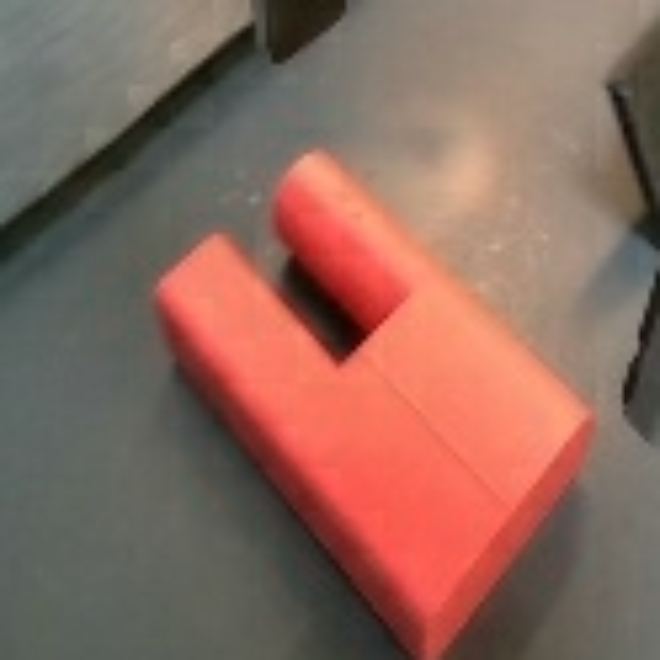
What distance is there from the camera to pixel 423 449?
19.5cm

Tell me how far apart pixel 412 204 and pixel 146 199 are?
85 millimetres

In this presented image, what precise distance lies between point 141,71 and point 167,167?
2.4 cm

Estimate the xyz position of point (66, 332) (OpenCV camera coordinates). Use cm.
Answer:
(-7.6, 0.1, 25.1)

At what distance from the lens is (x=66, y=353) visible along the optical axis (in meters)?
0.247

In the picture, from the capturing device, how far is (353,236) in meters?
0.229

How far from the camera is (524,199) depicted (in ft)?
0.864

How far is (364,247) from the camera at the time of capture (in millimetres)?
227

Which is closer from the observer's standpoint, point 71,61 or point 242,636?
point 242,636

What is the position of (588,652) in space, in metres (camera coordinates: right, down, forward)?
(0.062, 0.058, 0.193)

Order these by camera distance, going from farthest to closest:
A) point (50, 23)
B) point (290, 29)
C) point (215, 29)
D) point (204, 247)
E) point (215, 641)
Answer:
point (215, 29)
point (50, 23)
point (204, 247)
point (215, 641)
point (290, 29)

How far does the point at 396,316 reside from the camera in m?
0.214

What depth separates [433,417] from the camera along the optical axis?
199 mm

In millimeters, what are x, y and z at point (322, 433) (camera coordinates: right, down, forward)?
(-2, 19, 199)

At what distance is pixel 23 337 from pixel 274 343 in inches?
3.28

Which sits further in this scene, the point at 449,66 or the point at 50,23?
the point at 449,66

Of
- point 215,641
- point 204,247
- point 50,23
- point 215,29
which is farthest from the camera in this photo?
point 215,29

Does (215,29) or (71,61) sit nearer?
(71,61)

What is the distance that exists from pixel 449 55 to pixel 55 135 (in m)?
0.135

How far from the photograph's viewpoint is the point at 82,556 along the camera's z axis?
21.6cm

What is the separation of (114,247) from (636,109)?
160mm

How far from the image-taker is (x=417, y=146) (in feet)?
0.912

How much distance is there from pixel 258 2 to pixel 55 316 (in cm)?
12.8
